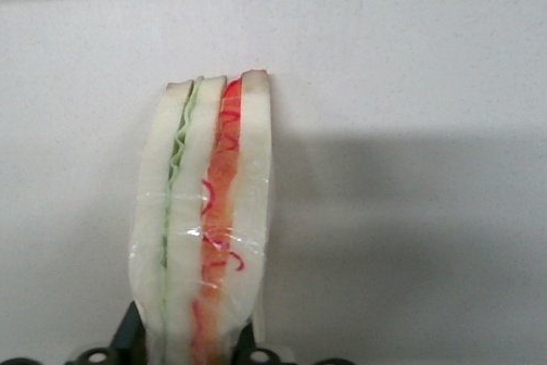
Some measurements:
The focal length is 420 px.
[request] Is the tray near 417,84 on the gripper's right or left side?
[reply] right
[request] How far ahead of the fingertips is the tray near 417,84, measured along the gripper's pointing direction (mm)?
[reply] 30
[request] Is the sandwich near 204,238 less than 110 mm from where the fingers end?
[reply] yes
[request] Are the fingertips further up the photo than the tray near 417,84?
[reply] no
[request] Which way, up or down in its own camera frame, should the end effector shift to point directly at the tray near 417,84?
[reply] up
